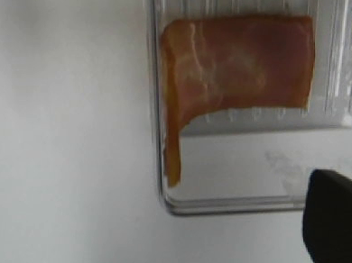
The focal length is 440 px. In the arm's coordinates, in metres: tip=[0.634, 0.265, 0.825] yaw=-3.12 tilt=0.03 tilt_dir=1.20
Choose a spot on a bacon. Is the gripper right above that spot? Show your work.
Bacon: at (235, 69)
Going straight down, the gripper lands at: (125, 78)
Offset right in the picture ≈ 0.050 m
Offset up in the picture ≈ 0.008 m
Picture right, in the arm's axes = (cos(yaw), sin(yaw)) = (cos(-3.12), sin(-3.12)) = (-1.000, -0.022)
Picture up, in the arm's axes = (-sin(yaw), cos(yaw)) = (0.022, -1.000)
Move = offset right × picture right + offset up × picture up = 0.050 × (-1.000, -0.022) + 0.008 × (0.022, -1.000) = (-0.050, -0.009) m
Target = tip + move = (0.634, 0.265) + (-0.050, -0.009) = (0.584, 0.256) m
Distance to move = √((-0.050)² + (-0.009)²) = 0.051 m
Lined up (within 0.02 m)? 0.051 ≥ 0.02, so no
